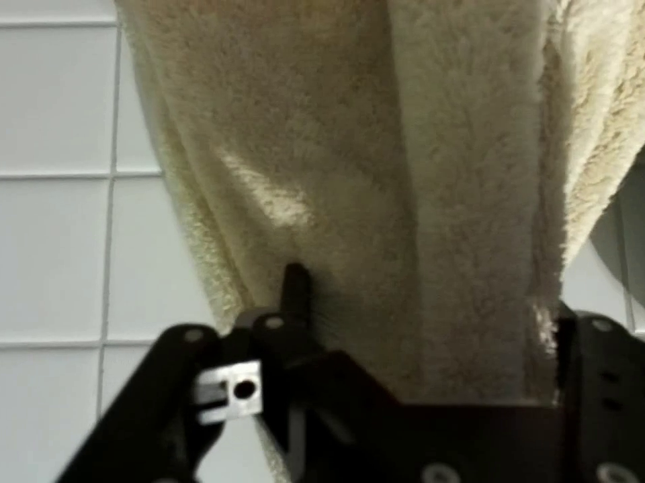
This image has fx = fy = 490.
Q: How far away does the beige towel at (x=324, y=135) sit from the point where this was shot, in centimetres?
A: That's 16 centimetres.
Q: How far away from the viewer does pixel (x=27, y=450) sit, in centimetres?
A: Pixel (x=27, y=450) sits about 20 centimetres away.
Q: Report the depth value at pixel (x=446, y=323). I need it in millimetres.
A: Maybe 128 millimetres.
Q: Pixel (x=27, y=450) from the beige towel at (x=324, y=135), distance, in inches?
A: Around 7 inches.
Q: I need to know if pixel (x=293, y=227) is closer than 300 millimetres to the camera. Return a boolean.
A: true
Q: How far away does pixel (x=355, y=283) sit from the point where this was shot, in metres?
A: Estimated at 0.16 metres.
